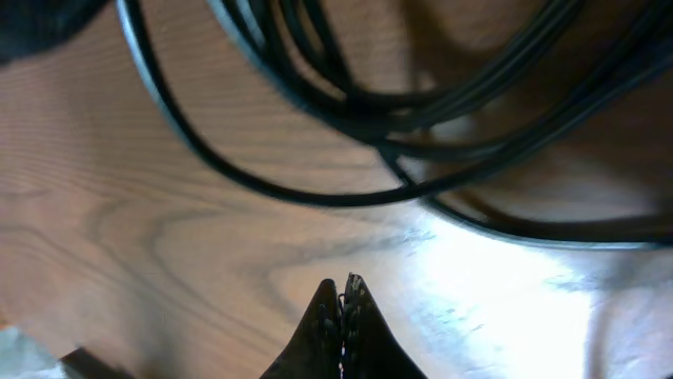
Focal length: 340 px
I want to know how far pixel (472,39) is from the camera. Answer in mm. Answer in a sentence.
Pixel (472,39) appears at a camera distance of 102mm.
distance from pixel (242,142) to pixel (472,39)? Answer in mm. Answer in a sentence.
Going straight from pixel (242,142) to pixel (472,39) covers 110mm.
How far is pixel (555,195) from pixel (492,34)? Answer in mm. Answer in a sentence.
The distance of pixel (555,195) from pixel (492,34) is about 51mm.
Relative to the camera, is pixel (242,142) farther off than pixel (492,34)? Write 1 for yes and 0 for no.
1
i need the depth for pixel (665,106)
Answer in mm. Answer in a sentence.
The camera depth at pixel (665,106) is 83mm.
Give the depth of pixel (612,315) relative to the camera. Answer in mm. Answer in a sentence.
Seen from the camera, pixel (612,315) lies at a depth of 101mm.
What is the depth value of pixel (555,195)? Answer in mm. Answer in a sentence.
In camera coordinates, pixel (555,195) has a depth of 101mm.
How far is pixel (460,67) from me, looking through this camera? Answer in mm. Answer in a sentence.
The camera sees pixel (460,67) at a depth of 106mm.
